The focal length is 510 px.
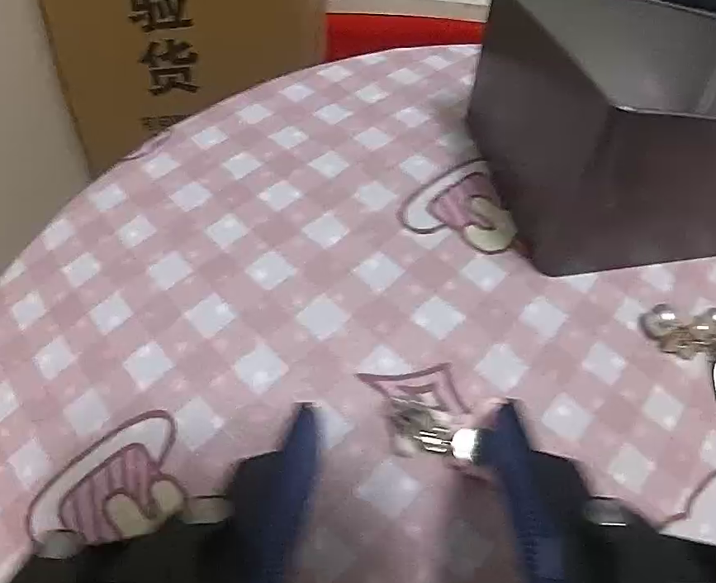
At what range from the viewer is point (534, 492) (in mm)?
85

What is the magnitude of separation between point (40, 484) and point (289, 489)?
83 mm

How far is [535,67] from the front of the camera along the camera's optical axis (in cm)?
14.3

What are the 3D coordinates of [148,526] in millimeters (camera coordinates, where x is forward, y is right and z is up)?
(113, -55, -59)

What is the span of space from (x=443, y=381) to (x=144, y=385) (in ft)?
0.281

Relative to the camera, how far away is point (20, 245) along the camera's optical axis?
2.359 ft

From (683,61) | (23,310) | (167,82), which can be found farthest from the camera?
(167,82)

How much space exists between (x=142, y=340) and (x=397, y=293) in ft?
0.263

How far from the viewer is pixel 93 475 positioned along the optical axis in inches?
4.71

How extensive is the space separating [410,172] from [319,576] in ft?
0.472

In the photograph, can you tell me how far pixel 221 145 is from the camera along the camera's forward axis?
0.651 ft

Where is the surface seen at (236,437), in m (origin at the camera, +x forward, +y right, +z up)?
(0.129, -0.033, -0.038)

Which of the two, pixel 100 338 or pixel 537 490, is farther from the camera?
pixel 100 338

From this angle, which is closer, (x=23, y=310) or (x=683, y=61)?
(x=23, y=310)

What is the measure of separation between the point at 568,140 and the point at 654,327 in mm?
68

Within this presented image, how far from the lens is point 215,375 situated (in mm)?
139

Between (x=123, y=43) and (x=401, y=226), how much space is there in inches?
29.92

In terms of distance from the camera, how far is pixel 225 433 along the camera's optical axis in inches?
5.10

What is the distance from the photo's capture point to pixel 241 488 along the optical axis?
89 millimetres

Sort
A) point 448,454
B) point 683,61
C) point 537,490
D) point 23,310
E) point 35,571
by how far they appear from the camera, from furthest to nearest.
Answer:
point 683,61 > point 23,310 > point 448,454 > point 537,490 > point 35,571

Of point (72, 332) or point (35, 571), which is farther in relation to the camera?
point (72, 332)

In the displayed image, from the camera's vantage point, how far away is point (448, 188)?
0.613 feet

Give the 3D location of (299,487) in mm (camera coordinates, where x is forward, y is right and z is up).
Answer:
(94, -12, -38)
